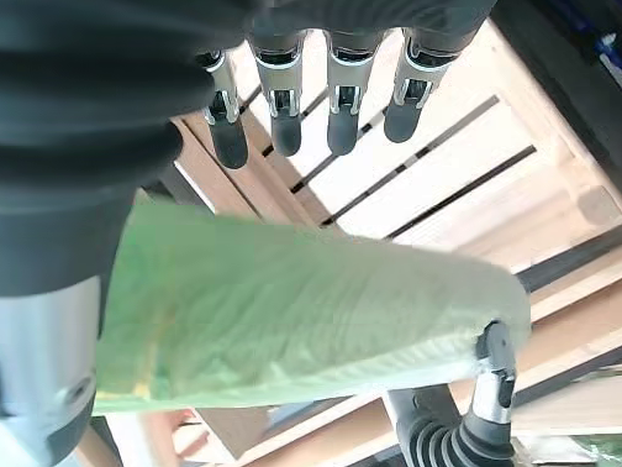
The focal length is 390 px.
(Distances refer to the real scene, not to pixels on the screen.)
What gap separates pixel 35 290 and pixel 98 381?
1.97 inches

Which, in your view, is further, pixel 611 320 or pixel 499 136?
pixel 499 136

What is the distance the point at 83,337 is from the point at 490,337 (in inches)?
5.78

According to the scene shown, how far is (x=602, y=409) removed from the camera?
1.229 feet

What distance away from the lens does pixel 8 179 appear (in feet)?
0.161

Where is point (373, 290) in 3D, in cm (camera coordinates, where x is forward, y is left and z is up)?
(12.0, -1.9, -1.8)

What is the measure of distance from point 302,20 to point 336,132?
4.01 inches

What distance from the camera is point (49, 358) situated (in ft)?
0.227

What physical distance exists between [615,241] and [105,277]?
1.585ft

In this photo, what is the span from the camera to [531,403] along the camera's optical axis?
0.439 meters

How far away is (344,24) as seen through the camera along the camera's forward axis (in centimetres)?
8.7

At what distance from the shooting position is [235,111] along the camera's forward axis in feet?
0.580

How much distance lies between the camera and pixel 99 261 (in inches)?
2.67

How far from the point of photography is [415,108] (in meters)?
0.161

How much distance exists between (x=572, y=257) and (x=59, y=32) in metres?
0.483

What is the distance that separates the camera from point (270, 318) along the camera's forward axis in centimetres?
12.0

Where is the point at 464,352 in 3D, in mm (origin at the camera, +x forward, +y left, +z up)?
(159, -63, -49)

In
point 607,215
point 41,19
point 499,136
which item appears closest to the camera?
point 41,19

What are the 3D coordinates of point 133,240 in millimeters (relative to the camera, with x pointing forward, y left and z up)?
(105, 47, -2)

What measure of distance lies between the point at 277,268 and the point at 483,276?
71 millimetres

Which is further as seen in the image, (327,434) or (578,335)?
(327,434)

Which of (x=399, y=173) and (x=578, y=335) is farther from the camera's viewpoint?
(x=399, y=173)

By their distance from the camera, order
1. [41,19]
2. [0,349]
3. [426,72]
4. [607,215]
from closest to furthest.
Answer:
[41,19]
[0,349]
[426,72]
[607,215]
